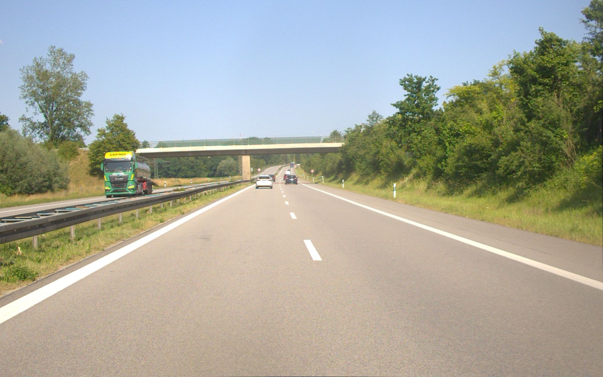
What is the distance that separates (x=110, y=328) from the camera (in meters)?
10.5

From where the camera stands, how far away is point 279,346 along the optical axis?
30.7ft

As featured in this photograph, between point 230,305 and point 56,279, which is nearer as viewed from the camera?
point 230,305

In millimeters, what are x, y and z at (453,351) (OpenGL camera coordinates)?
(1310, -1412, -9170)

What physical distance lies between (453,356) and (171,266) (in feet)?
29.5

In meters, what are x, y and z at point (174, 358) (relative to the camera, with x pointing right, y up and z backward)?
(-1.03, -1.41, -8.81)

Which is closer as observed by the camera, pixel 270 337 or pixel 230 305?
pixel 270 337

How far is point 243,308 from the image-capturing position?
12018 millimetres

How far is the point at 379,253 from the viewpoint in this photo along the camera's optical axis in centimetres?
2053

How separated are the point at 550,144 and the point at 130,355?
37910mm

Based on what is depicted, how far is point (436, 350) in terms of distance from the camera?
925cm

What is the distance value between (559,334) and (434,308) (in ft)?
7.29

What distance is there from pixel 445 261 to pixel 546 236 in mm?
8298

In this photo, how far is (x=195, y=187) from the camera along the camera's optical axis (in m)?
56.7

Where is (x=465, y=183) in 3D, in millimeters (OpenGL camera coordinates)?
(9827, 37, -63622)

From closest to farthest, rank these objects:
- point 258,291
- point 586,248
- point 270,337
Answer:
point 270,337, point 258,291, point 586,248

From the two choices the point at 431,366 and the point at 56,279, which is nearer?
the point at 431,366

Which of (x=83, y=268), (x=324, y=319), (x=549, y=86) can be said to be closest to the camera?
(x=324, y=319)

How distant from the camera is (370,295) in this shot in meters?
13.5

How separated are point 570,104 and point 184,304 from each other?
38991 mm

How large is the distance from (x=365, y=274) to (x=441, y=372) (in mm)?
8010

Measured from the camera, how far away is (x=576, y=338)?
10.0 m

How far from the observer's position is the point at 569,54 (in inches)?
1917
